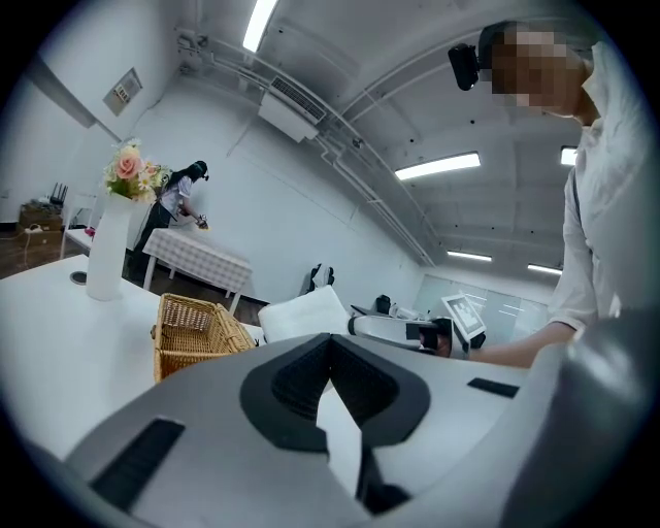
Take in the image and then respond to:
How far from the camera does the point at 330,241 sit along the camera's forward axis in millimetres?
3065

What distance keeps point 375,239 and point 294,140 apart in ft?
9.141

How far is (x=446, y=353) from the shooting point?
138mm

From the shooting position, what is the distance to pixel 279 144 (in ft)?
7.228

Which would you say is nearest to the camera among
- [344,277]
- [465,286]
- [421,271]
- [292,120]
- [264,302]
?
[292,120]

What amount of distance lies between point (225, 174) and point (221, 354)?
8.515 ft

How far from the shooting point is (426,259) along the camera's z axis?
4696 mm

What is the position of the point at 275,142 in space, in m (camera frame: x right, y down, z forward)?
(-0.919, -1.974, 2.161)

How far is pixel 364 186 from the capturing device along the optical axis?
2.623 meters

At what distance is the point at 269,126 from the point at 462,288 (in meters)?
6.317

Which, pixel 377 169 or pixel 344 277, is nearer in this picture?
pixel 377 169

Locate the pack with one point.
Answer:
(304, 316)

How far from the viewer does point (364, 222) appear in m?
3.483

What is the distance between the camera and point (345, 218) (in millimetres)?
3184

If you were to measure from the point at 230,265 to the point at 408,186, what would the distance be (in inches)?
152.44

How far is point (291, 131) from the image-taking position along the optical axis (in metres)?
1.995

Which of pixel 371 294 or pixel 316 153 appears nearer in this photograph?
pixel 316 153

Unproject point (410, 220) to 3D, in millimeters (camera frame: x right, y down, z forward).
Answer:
(2177, -1103, 3896)
